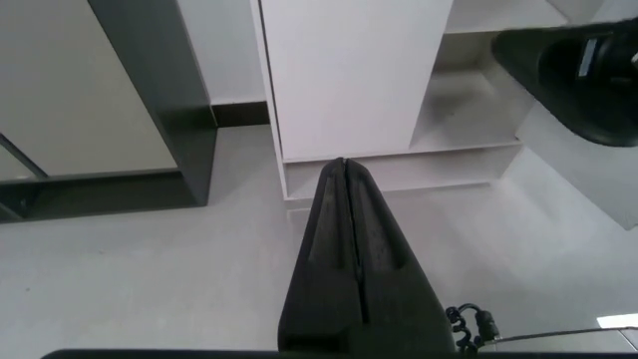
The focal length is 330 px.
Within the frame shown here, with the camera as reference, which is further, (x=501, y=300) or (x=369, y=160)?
(x=369, y=160)

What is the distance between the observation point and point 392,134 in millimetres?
626

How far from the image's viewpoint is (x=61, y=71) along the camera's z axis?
1.517ft

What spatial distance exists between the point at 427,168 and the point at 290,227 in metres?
0.359

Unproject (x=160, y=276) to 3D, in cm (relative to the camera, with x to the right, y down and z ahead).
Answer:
(-32.7, 19.1, 66.7)

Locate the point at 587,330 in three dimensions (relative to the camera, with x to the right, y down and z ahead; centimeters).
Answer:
(49.3, 26.9, 59.3)

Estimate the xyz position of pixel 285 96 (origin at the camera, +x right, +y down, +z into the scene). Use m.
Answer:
(-0.055, -0.144, 0.533)

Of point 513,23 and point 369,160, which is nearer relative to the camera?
point 513,23

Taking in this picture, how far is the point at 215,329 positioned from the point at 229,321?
0.028 metres

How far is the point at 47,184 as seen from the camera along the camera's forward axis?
0.769m

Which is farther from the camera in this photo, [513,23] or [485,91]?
[485,91]

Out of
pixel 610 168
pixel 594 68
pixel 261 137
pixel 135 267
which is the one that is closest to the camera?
pixel 594 68

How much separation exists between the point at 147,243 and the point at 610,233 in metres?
1.034

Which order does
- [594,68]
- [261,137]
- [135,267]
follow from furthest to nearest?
[261,137] → [135,267] → [594,68]

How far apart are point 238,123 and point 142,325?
55.1 centimetres

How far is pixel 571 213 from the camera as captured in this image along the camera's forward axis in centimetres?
75.3

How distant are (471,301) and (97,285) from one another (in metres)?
0.753

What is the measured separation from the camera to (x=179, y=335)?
1.970 ft

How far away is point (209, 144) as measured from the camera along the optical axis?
840 millimetres

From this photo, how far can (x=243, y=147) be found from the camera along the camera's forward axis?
88.4cm

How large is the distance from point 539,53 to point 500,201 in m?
0.468

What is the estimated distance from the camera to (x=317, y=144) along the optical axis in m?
0.629

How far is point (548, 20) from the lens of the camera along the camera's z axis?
55.2cm
